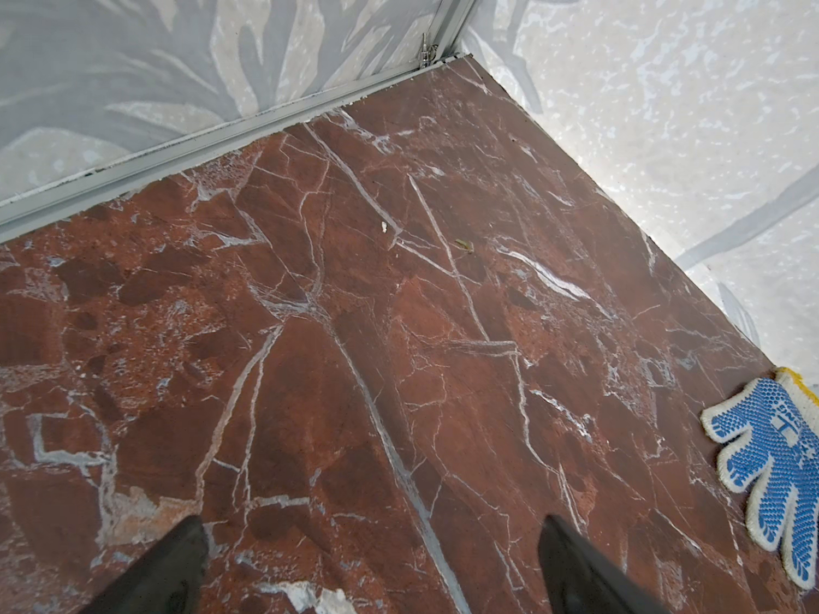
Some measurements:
Prompt: In image terms, is the blue-dotted glove left of the end effector? Write 1 for yes and 0 for no.
Response: 0

Prompt: I need the approach-axis distance from the fingertips to the blue-dotted glove. Report lengths in centimetres.
Response: 18.4 centimetres

